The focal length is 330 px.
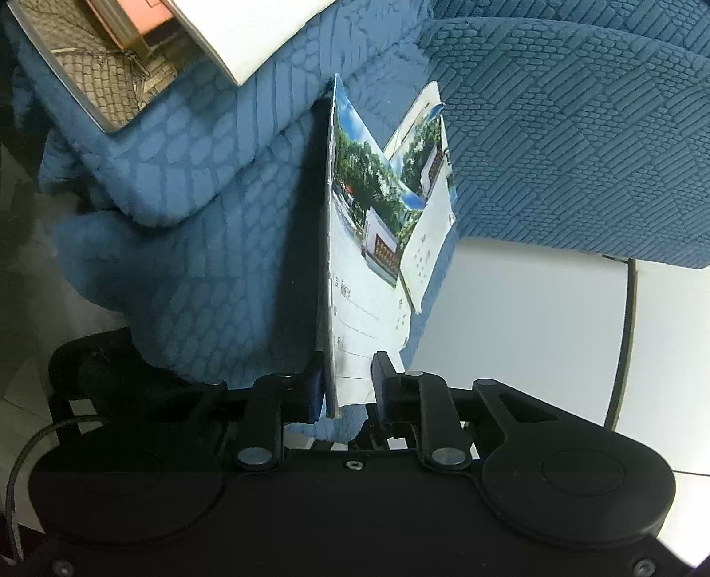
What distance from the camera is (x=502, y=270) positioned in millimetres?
598

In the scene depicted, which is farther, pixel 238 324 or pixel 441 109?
pixel 441 109

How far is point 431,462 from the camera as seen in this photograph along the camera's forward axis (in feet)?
0.19

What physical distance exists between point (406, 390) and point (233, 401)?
0.05 metres

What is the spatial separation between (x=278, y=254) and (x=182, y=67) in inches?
4.86

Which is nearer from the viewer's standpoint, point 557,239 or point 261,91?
point 261,91

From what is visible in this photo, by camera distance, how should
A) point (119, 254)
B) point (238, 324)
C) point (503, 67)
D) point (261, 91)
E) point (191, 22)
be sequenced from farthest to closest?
point (503, 67) → point (238, 324) → point (261, 91) → point (119, 254) → point (191, 22)

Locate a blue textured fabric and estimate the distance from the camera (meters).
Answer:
(577,133), 0.319 meters

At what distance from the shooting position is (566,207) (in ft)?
1.38

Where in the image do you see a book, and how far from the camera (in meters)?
(111,58), 0.072 meters

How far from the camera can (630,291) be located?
471 millimetres

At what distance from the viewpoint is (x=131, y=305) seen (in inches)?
5.26

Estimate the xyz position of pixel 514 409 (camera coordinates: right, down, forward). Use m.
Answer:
(0.045, 0.036, 0.080)

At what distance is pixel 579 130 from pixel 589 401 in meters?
0.42

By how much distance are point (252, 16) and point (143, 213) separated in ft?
0.30

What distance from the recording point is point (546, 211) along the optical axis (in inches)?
17.51

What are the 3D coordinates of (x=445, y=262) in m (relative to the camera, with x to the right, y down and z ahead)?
(0.147, -0.028, 0.520)

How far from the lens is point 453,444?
0.207 feet

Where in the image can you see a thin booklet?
(355,275)

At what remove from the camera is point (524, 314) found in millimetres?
543
